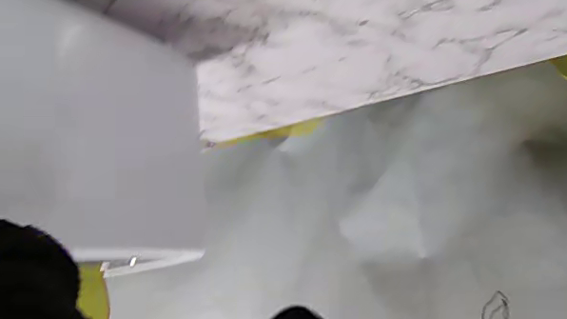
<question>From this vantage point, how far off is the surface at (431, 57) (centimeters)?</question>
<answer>Roughly 50.1 cm</answer>
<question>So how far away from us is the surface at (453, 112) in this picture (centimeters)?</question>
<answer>Roughly 87.5 cm</answer>
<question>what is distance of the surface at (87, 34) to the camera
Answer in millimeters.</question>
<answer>Roughly 326 mm</answer>
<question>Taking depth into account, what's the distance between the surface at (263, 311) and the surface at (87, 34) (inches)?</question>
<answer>Roughly 27.9 in</answer>
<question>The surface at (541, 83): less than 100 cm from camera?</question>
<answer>Yep</answer>
